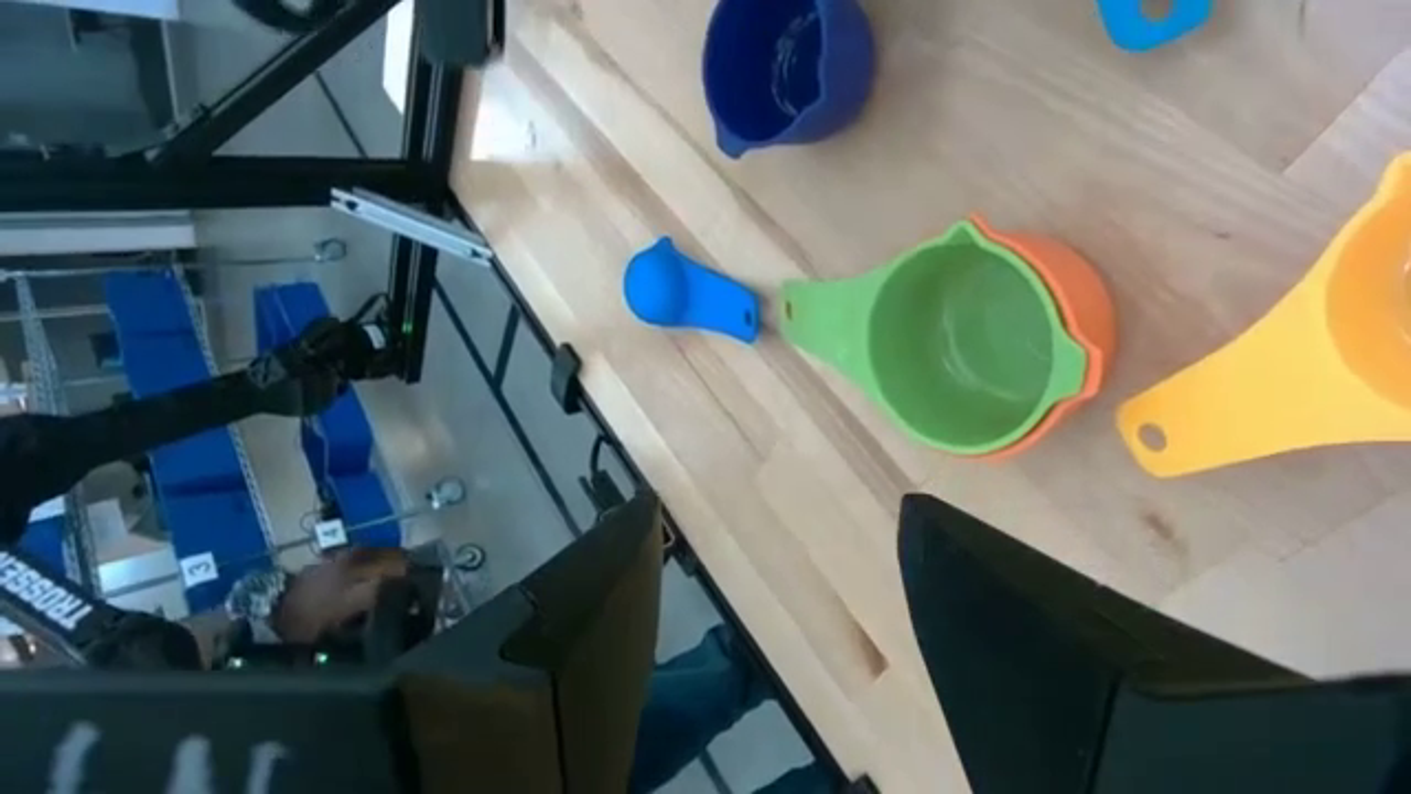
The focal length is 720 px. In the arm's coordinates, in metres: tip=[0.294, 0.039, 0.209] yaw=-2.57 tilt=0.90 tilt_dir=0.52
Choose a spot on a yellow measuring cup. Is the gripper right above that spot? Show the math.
Yellow measuring cup: pixel (1301, 387)
Where the gripper would land: (1203, 349)
Gap right in the picture ≈ 0.025 m
Gap up in the picture ≈ -0.005 m
Picture right, in the arm's axes = (cos(yaw), sin(yaw)) = (cos(-2.57), sin(-2.57)) = (-0.841, -0.541)
Picture up, in the arm's axes = (-sin(yaw), cos(yaw)) = (0.541, -0.841)
Move = gap right × picture right + gap up × picture up = 0.025 × (-0.841, -0.541) + (-0.005) × (0.541, -0.841) = (-0.024, -0.009) m
Goal = tip + move = (0.294, 0.039) + (-0.024, -0.009) = (0.270, 0.030) m
Length of the move = √((-0.024)² + (-0.009)²) = 0.026 m
Lined up (within 0.02 m)? 0.026 ≥ 0.02, so no
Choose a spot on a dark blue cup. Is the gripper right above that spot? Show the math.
Dark blue cup: pixel (790, 58)
Where the gripper would land: (1203, 349)
Gap right in the picture ≈ -0.207 m
Gap up in the picture ≈ 0.102 m
Picture right, in the arm's axes = (cos(yaw), sin(yaw)) = (cos(-2.57), sin(-2.57)) = (-0.841, -0.541)
Picture up, in the arm's axes = (-sin(yaw), cos(yaw)) = (0.541, -0.841)
Move = gap right × picture right + gap up × picture up = -0.207 × (-0.841, -0.541) + 0.102 × (0.541, -0.841) = (0.229, 0.026) m
Goal = tip + move = (0.294, 0.039) + (0.229, 0.026) = (0.523, 0.065) m
Length of the move = √(0.229² + 0.026²) = 0.230 m
Lined up (within 0.02 m)? 0.230 ≥ 0.02, so no
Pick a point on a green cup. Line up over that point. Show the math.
Green cup: pixel (938, 329)
Where the gripper would land: (1203, 349)
Gap right in the picture ≈ -0.100 m
Gap up in the picture ≈ -0.014 m (measured in the arm's xy plane; from this camera angle, the point appears above the landing spot)
Picture right, in the arm's axes = (cos(yaw), sin(yaw)) = (cos(-2.57), sin(-2.57)) = (-0.841, -0.541)
Picture up, in the arm's axes = (-sin(yaw), cos(yaw)) = (0.541, -0.841)
Move = gap right × picture right + gap up × picture up = -0.100 × (-0.841, -0.541) + (-0.014) × (0.541, -0.841) = (0.077, 0.066) m
Goal = tip + move = (0.294, 0.039) + (0.077, 0.066) = (0.371, 0.105) m
Length of the move = √(0.077² + 0.066²) = 0.101 m
Lined up before the move (within 0.02 m)? 0.101 ≥ 0.02, so no
